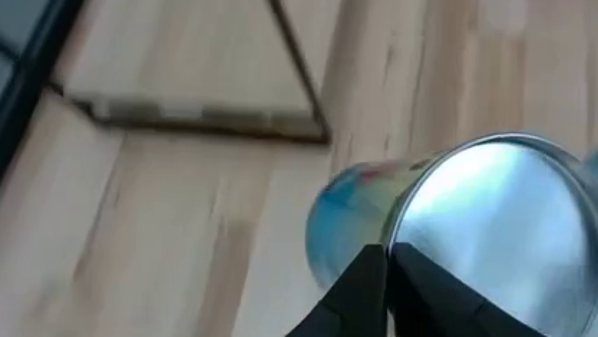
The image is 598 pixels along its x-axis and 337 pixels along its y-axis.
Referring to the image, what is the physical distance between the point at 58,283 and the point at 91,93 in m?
0.142

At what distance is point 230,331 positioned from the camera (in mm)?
313

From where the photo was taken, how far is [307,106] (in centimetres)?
31.6

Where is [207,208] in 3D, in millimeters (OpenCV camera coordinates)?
(-67, 30, 354)

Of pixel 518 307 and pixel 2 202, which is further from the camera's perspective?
pixel 2 202

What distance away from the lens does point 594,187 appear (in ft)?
0.404

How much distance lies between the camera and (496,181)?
122 mm

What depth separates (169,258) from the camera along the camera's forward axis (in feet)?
1.131

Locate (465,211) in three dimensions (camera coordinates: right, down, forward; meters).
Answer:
(0.045, 0.011, 0.120)

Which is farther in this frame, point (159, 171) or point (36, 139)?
point (36, 139)

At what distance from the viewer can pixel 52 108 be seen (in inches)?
16.86

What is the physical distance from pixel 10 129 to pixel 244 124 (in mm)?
206

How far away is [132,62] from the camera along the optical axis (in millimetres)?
365

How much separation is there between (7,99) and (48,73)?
0.041 m

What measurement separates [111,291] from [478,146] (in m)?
0.304

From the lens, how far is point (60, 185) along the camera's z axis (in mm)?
393
